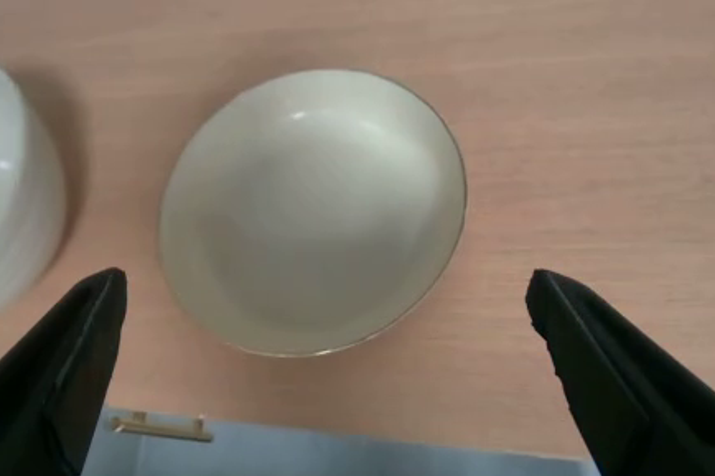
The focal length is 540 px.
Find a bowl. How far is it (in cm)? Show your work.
Position in the image: (313, 203)
Endpoints: (162, 213), (465, 213)
Span in pixels = 465 - 162 = 303 px
Real span ≈ 15.3 cm
Depth = focal length · real span / span in pixels = 540 · 15.3 / 303 = 27.3 cm
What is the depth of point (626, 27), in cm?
27.8
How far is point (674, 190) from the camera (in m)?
0.251
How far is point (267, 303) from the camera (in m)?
0.282
